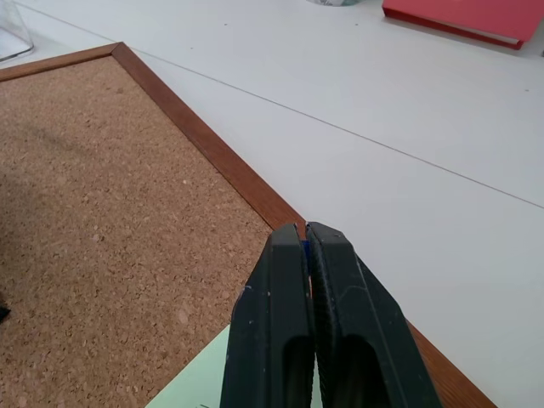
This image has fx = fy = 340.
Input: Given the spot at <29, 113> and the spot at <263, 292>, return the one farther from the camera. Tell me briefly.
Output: I think the spot at <29, 113>.
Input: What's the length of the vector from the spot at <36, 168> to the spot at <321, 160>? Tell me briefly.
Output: Best guess: 187mm.
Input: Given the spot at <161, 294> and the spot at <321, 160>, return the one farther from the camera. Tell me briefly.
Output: The spot at <321, 160> is farther.
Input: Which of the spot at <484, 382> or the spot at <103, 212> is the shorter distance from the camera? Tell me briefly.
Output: Going with the spot at <484, 382>.
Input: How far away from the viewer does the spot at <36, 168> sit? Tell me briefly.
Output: Roughly 207mm.
